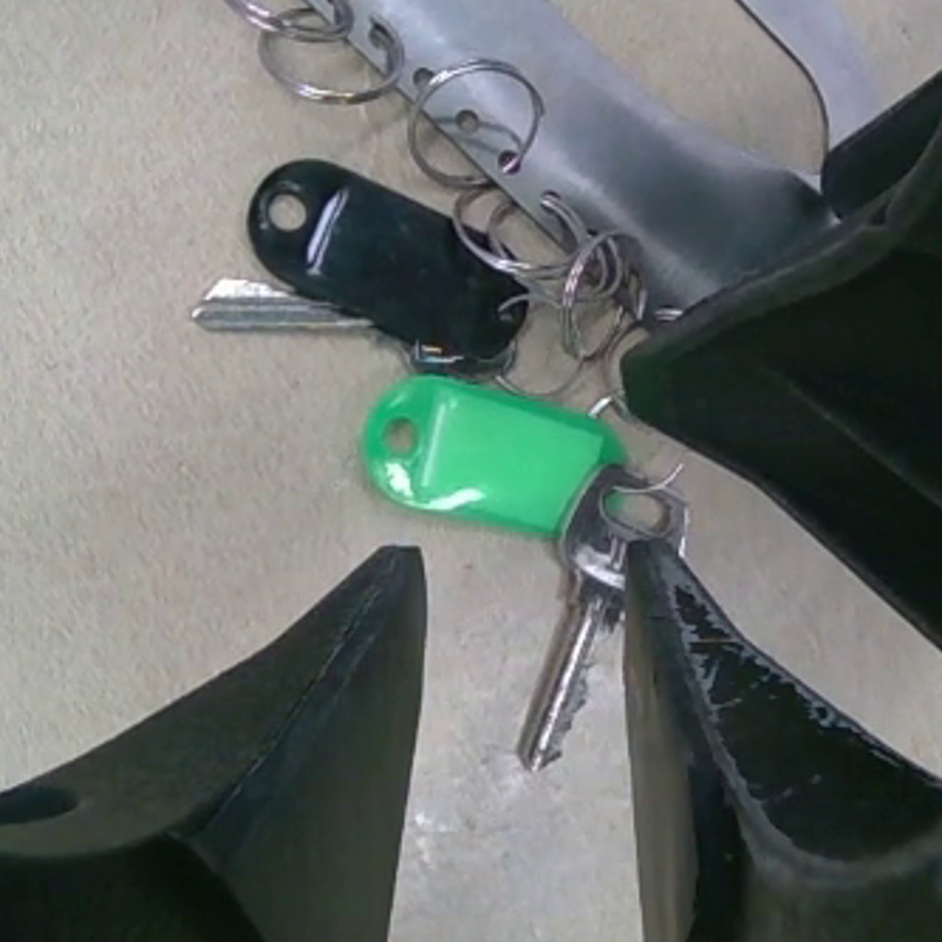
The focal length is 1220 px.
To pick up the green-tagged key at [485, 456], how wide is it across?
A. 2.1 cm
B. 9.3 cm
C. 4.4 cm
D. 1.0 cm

A. 2.1 cm

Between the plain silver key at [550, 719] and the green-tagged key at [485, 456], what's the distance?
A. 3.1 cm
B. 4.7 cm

B. 4.7 cm

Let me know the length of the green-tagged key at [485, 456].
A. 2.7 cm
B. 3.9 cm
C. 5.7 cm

B. 3.9 cm

